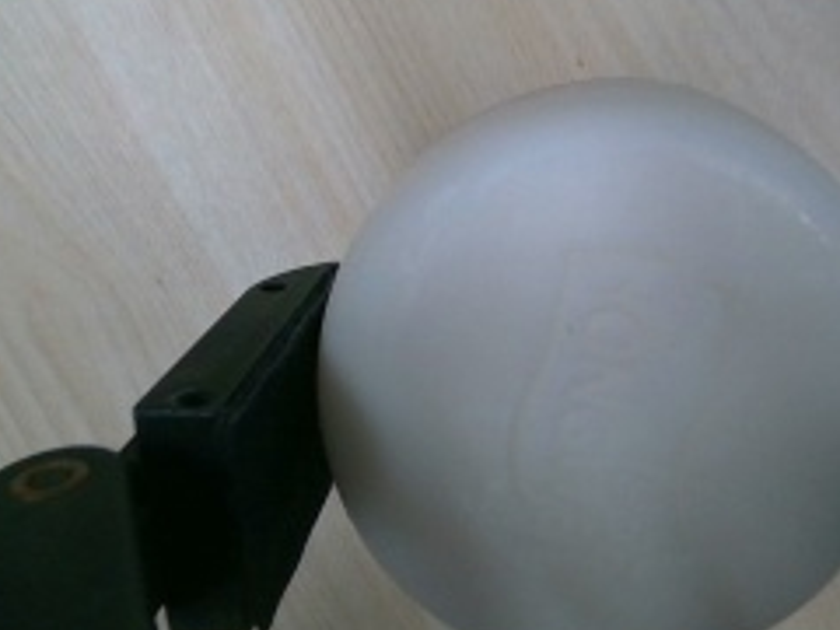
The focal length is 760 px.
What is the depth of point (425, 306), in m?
0.072
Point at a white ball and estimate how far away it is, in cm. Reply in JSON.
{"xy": [617, 341], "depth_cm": 7.0}
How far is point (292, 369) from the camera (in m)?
0.077
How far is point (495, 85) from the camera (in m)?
0.148
